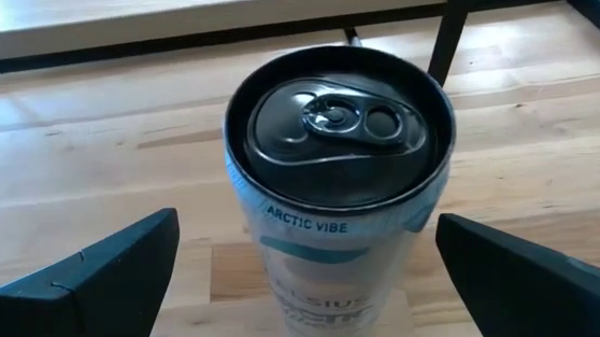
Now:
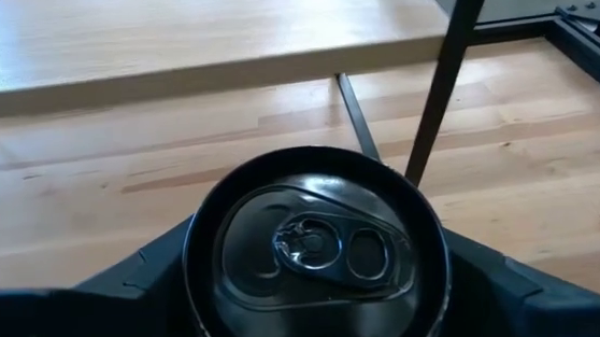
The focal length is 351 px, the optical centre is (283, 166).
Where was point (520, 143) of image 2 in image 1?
[532, 105]
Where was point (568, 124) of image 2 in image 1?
[583, 86]
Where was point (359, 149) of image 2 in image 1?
hidden
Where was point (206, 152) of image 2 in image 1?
[219, 111]
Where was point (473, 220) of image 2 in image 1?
[479, 177]
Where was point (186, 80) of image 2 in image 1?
[200, 19]
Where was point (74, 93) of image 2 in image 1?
[95, 31]
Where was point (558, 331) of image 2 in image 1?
on the gripper
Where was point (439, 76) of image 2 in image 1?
[446, 19]
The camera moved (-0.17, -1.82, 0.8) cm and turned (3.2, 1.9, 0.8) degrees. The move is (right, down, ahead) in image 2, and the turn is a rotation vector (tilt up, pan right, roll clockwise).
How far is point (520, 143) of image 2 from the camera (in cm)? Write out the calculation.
Match in image 1: (532, 105)
Lens distortion: small
Without the rotation = (532, 105) rotated by (-3.2, -1.9, -0.8) degrees = (512, 123)
Shift in y = 123 − 143 = -20 px
Pixels from centre = 123 − 166 = -43 px
Depth = (focal length × move down − pixels from centre × move ahead) ÷ shift = (351 × (-1.82) − (-43) × 0.8) ÷ (-20) = (-638.82 − (-34.4)) ÷ (-20) = -604.42 ÷ (-20) = 30.2 cm
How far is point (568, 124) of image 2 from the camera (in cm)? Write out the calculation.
Match in image 1: (583, 86)
Lens distortion: small
Without the rotation = (583, 86) rotated by (-3.2, -1.9, -0.8) degrees = (559, 104)
Shift in y = 104 − 124 = -20 px
Pixels from centre = 104 − 166 = -62 px
Depth = (focal length × move down − pixels from centre × move ahead) ÷ shift = (351 × (-1.82) − (-62) × 0.8) ÷ (-20) = (-638.82 − (-49.6)) ÷ (-20) = -589.22 ÷ (-20) = 29.5 cm
